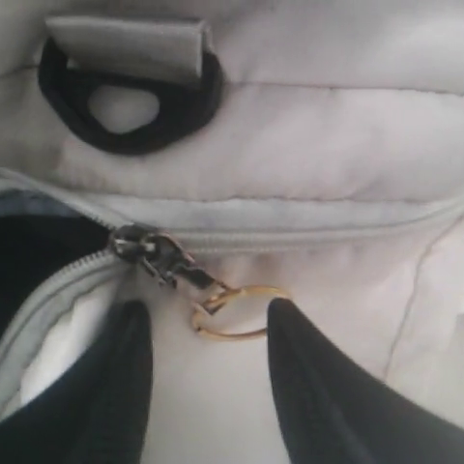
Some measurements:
(1) Along the line the hand is pointing, how far ahead of the fingertips does the bag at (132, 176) lie? Reply in plain English.
Solution: 32 millimetres in the pointing direction.
(2) up or down in the cam view to aim at the bag
Reply in plain English.
Solution: I'd say up.
(3) Checking alignment with the bag: does the arm go left or right? Reply in plain English.
Solution: From what I can see, left.
